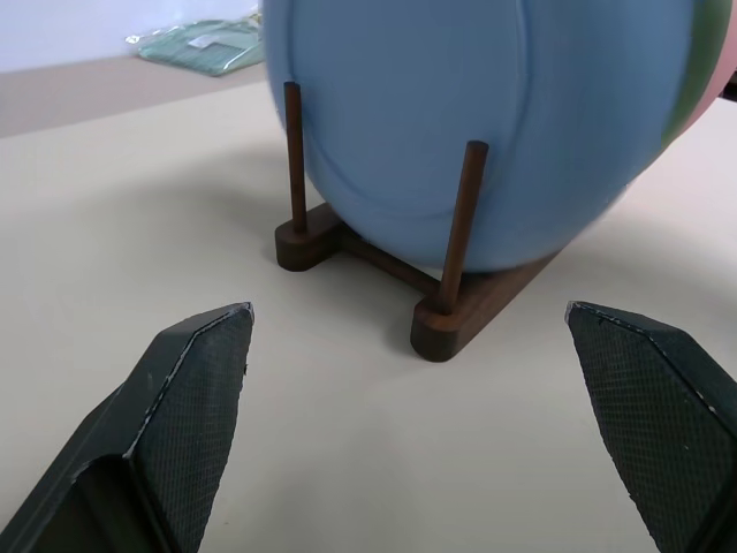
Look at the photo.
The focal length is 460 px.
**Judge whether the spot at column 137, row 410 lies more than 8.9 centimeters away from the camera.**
No.

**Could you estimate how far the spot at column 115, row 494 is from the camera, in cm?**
Around 5.7 centimeters.

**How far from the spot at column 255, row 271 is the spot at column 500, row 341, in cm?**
Just about 13.4 centimeters.

